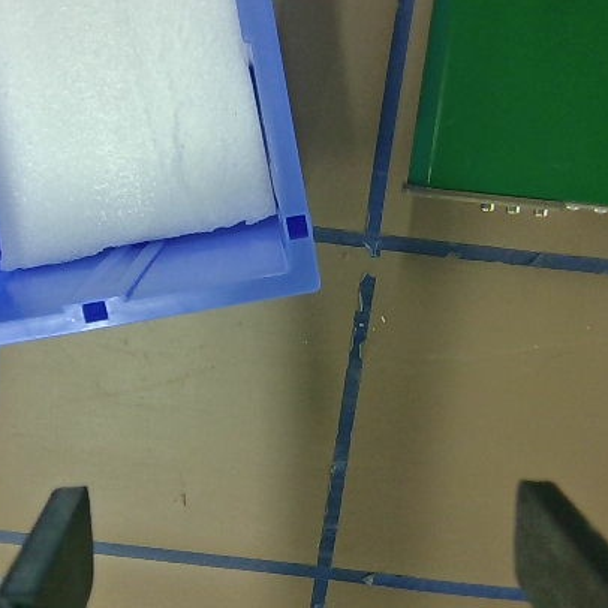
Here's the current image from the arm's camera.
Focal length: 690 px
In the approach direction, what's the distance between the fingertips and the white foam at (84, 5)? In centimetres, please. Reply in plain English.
The along-axis distance from the fingertips to the white foam at (84, 5) works out to 24.9 cm.
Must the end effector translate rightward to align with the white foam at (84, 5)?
no
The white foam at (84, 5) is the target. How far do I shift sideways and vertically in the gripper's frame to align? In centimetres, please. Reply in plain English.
The sideways and vertical offset from the gripper's axis to the white foam at (84, 5) is 10.3 cm to the left and 16.8 cm up.
